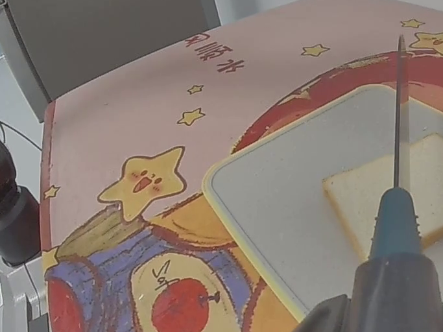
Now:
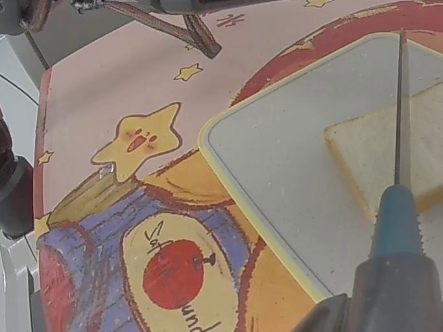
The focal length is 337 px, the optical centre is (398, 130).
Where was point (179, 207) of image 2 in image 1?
[185, 248]
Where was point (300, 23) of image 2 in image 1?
[297, 71]
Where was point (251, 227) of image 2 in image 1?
[253, 268]
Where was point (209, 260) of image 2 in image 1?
[214, 298]
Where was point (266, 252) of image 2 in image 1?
[267, 292]
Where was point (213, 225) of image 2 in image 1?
[217, 265]
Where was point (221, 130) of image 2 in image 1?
[223, 176]
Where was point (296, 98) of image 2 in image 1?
[294, 148]
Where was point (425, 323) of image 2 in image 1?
on the gripper
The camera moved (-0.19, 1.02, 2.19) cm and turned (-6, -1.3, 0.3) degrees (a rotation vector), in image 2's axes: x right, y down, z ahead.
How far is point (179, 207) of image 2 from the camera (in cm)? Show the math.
Match in image 1: (185, 248)
Lens distortion: too large to triangulate
Depth by eye ≈ 18.1 cm
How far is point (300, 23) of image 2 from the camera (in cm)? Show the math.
Match in image 1: (297, 71)
Lens distortion: too large to triangulate
Depth by eye ≈ 35.3 cm
